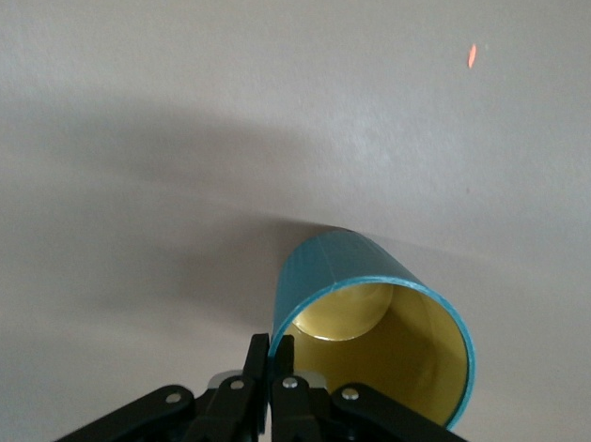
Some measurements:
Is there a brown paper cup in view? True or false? False.
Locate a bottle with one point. The camera can't see the bottle from here.
